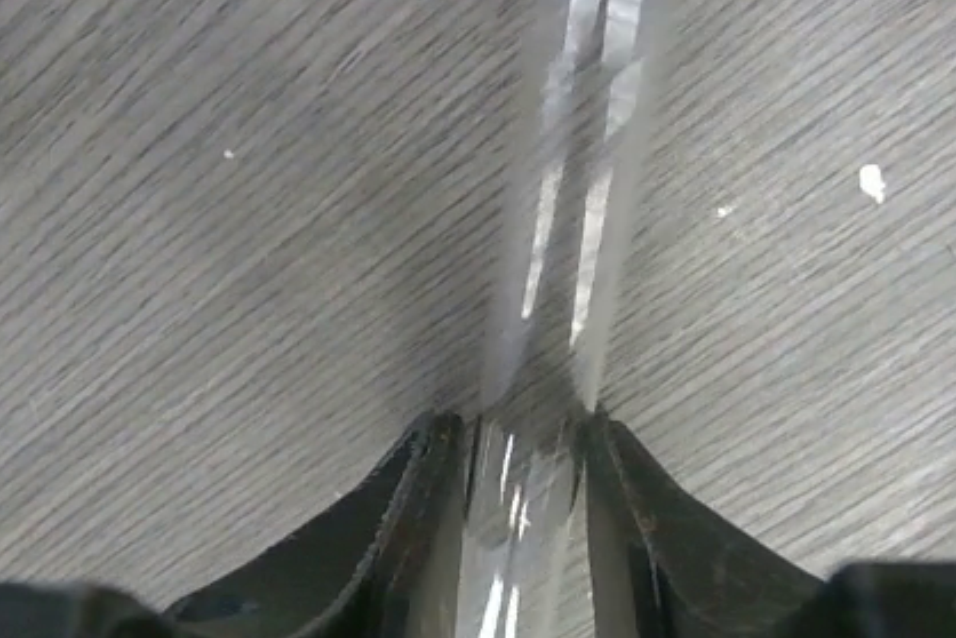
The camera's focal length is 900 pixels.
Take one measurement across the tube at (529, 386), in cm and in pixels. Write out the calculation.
True size ≈ 1.9 cm
Endpoints: (483, 379), (598, 397)
Size in pixels = √((598 − 483)² + (397 − 379)²) = 116 px
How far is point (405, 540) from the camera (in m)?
0.090
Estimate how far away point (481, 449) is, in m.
0.151
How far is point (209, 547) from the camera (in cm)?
16.2
